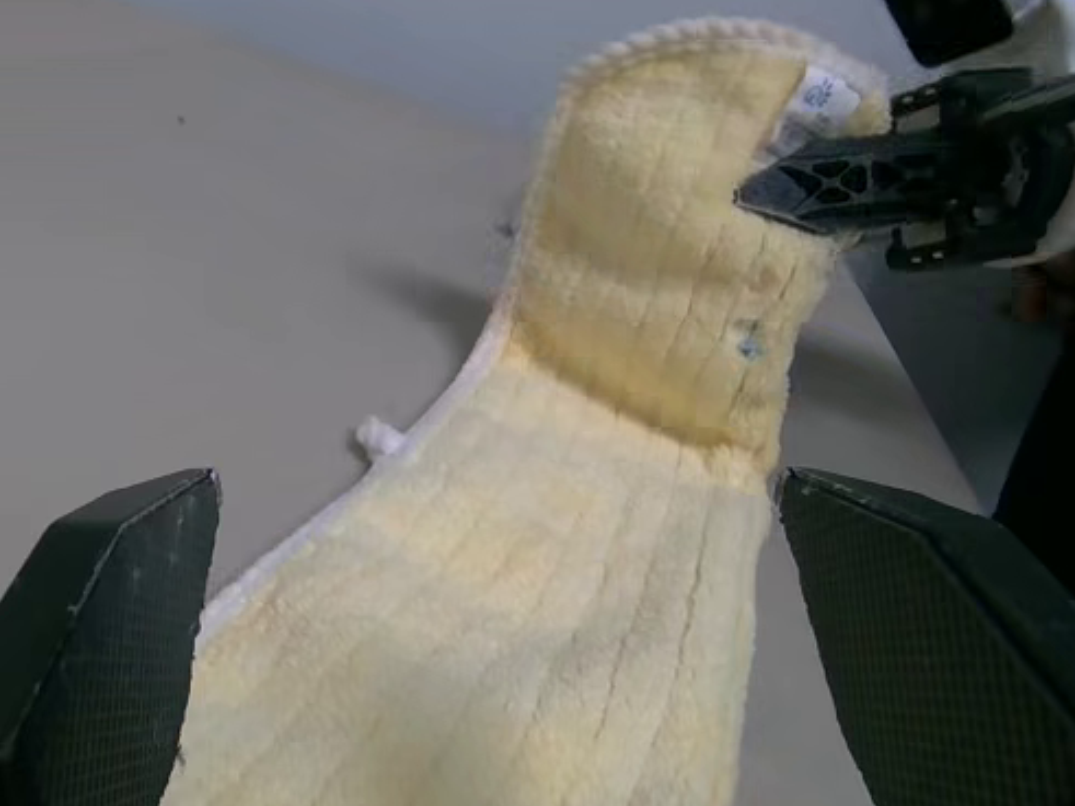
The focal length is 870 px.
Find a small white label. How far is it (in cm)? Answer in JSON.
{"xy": [822, 104], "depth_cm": 27.3}
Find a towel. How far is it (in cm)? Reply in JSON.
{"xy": [463, 732], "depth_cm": 16.9}
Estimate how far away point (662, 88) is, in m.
0.284
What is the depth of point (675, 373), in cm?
30.5
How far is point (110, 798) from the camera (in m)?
0.069
